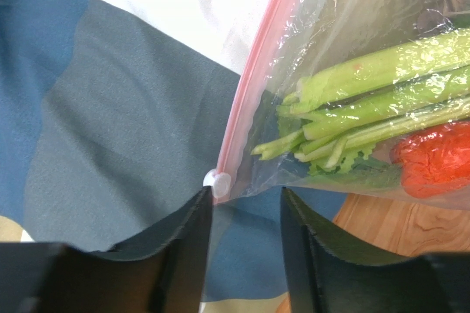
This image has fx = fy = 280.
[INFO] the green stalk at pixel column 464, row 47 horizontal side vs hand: Right
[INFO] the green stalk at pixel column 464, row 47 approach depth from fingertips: 6 centimeters
